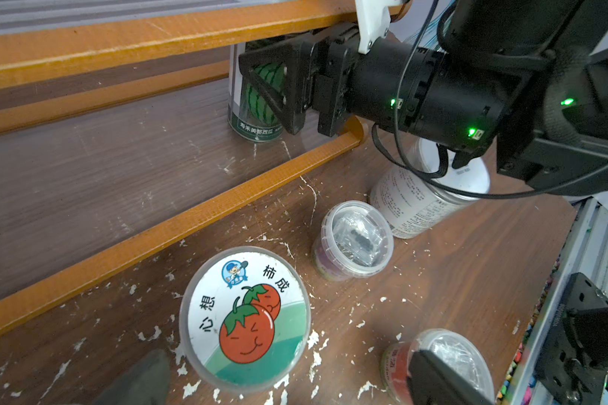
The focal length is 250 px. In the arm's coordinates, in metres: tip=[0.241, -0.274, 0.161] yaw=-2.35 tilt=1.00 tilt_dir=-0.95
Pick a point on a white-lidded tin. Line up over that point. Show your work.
White-lidded tin: pixel (413, 204)
Going straight down, the gripper lands at: (258, 365)
Gap right in the picture ≈ 0.164 m
Gap up in the picture ≈ 0.143 m
Picture right, in the arm's axes = (cos(yaw), sin(yaw)) = (cos(-2.35), sin(-2.35)) = (-0.703, -0.711)
Picture up, in the arm's axes = (-sin(yaw), cos(yaw)) = (0.711, -0.703)
Move = gap right × picture right + gap up × picture up = 0.164 × (-0.703, -0.711) + 0.143 × (0.711, -0.703) = (-0.014, -0.217) m
Target = tip + move = (0.241, -0.274) + (-0.014, -0.217) = (0.227, -0.491) m
Distance to move = √((-0.014)² + (-0.217)²) = 0.217 m
Lined up already (within 0.02 m)? 0.217 ≥ 0.02, so no
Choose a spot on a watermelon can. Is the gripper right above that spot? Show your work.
Watermelon can: pixel (254, 122)
Going straight down, the gripper lands at: (258, 365)
Gap right in the picture ≈ -0.011 m
Gap up in the picture ≈ 0.221 m
Picture right, in the arm's axes = (cos(yaw), sin(yaw)) = (cos(-2.35), sin(-2.35)) = (-0.703, -0.711)
Picture up, in the arm's axes = (-sin(yaw), cos(yaw)) = (0.711, -0.703)
Move = gap right × picture right + gap up × picture up = -0.011 × (-0.703, -0.711) + 0.221 × (0.711, -0.703) = (0.165, -0.148) m
Target = tip + move = (0.241, -0.274) + (0.165, -0.148) = (0.406, -0.422) m
Distance to move = √(0.165² + (-0.148)²) = 0.222 m
Lined up (within 0.02 m)? 0.222 ≥ 0.02, so no
